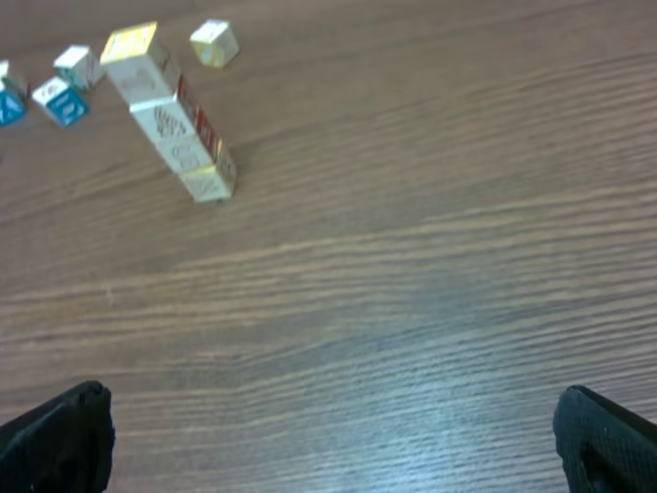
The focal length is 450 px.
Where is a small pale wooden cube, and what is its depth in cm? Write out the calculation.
Location: (138, 63)
Edge pixels: (122, 31), (157, 97)
Span in the image = sqrt((157 - 122)**2 + (97 - 31)**2) = 75 px
Physical span ~ 4.2 cm
Distance from the camera = focal length * physical span / span in the image = 450 * 4.2 / 75 = 25.2 cm
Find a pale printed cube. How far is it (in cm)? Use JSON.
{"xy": [78, 69], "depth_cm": 45.1}
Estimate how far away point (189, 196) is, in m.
0.345
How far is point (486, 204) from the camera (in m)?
0.286
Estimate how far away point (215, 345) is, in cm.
26.6
